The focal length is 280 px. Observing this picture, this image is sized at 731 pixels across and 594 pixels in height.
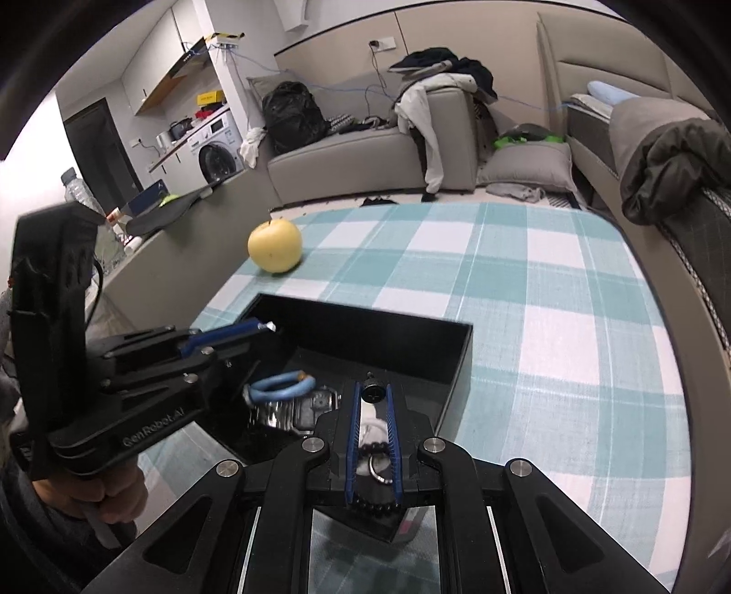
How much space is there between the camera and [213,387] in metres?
0.120

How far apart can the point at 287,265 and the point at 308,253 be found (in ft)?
0.168

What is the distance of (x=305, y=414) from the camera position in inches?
7.65

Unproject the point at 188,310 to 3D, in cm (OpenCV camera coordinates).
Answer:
(-31.7, -1.0, 40.6)

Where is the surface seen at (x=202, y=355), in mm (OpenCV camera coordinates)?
(-89, 20, 125)

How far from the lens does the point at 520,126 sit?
3.676 ft

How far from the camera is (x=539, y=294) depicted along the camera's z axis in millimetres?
241

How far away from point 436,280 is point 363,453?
0.191 m

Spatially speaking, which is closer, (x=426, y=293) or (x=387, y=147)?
(x=426, y=293)

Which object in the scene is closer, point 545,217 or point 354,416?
point 354,416

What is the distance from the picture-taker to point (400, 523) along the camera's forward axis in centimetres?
8.8

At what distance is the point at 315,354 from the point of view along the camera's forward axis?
0.835 ft

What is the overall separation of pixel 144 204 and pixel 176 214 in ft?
3.974

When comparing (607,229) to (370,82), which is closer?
(607,229)

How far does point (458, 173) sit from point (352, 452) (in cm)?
131.1

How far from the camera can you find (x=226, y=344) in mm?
142

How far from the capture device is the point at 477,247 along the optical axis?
1.032ft
